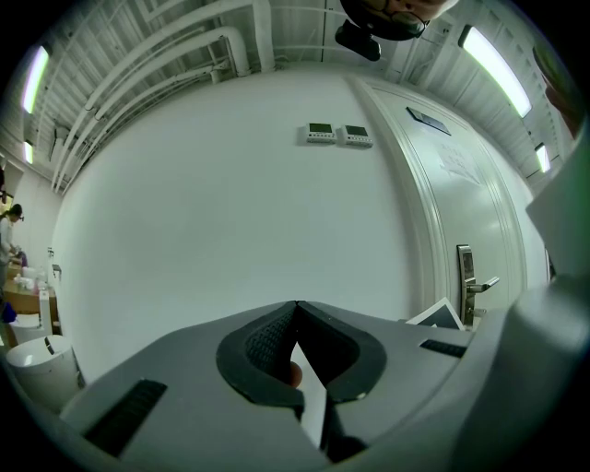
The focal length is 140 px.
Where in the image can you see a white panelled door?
(462,194)

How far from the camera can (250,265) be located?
271 mm

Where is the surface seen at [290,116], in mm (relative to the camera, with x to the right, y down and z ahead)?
(-15, -411, 398)

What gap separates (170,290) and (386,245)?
0.517 m

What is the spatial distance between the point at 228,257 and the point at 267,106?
57.3 centimetres

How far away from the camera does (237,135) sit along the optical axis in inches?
14.93

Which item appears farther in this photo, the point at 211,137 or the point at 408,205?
the point at 211,137

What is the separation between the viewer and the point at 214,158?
355 millimetres

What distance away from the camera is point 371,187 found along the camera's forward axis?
314mm

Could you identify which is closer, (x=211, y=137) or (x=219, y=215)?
(x=219, y=215)

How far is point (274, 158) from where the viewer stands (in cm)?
34.2

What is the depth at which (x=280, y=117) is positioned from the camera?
15.67 inches

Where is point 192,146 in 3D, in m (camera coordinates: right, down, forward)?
(-0.369, -0.319, 0.382)

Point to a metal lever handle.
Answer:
(471, 287)

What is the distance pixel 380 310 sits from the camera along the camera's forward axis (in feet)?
0.786

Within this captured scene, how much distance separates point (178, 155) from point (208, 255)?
41.8cm

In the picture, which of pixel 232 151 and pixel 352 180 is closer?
pixel 352 180

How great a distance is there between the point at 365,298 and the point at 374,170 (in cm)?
32.3

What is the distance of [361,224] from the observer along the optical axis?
0.948 feet
